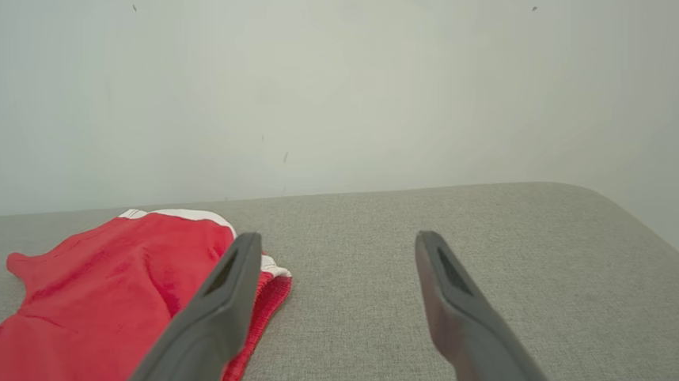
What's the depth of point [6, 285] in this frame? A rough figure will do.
0.35m
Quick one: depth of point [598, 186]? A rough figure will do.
0.63m
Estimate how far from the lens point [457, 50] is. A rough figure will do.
0.55m
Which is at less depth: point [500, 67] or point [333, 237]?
point [333, 237]
